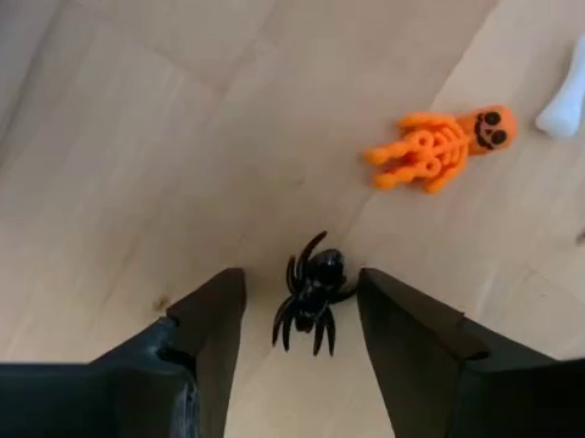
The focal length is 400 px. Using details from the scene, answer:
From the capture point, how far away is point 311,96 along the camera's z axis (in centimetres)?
10.1

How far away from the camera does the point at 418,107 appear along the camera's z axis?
10.3 cm

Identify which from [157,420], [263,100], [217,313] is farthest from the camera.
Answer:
[263,100]

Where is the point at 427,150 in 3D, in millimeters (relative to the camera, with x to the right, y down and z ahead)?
(32, -17, 98)

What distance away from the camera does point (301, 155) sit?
0.10m

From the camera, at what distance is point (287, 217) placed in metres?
0.10

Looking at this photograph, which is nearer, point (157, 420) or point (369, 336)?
point (157, 420)

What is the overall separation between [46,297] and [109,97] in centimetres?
5.8

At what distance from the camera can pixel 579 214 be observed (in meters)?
0.11

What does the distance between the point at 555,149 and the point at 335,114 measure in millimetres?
58

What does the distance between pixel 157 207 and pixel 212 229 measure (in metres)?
0.02

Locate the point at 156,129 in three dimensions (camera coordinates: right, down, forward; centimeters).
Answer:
(-3.5, -2.3, 10.0)

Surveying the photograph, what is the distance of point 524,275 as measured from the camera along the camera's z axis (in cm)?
11.2

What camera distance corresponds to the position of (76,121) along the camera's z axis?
9.9cm

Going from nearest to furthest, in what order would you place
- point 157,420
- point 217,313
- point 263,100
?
point 157,420 < point 217,313 < point 263,100

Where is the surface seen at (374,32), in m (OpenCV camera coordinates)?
(0.020, -0.046, 0.099)

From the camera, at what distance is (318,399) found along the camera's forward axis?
11.5cm

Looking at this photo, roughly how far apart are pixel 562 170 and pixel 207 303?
97mm

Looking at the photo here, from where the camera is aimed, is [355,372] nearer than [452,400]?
No

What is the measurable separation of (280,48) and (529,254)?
0.09 metres

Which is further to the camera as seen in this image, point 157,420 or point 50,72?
point 50,72

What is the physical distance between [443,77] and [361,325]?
0.07 meters

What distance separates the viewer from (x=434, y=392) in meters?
0.07
